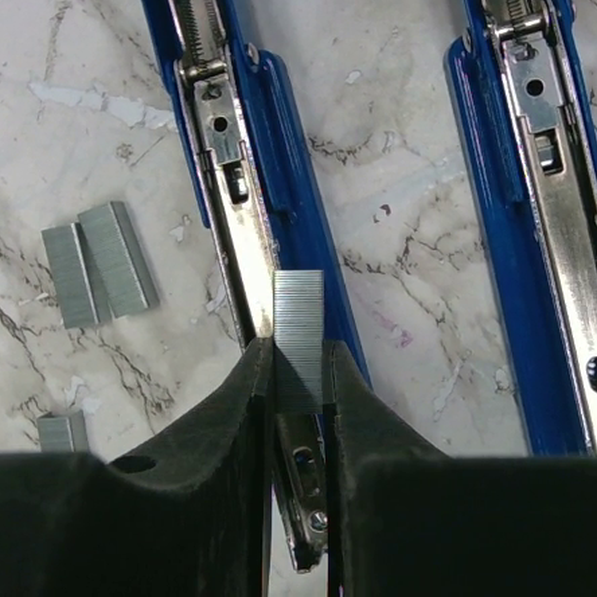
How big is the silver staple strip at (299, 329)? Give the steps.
Physical span ~ 3.5 cm
Edge pixels: (299, 270), (299, 413)
Apparent span = 413 - 270 = 143 px
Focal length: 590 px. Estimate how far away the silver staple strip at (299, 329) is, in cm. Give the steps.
Depth = focal length * physical span / apparent span = 590 * 3.5 / 143 = 14.4 cm
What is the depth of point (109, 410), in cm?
19.5
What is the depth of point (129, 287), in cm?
18.3
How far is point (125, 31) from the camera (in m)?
0.180
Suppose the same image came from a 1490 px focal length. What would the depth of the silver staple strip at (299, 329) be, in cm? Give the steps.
Depth = focal length * physical span / apparent span = 1490 * 3.5 / 143 = 36.5 cm
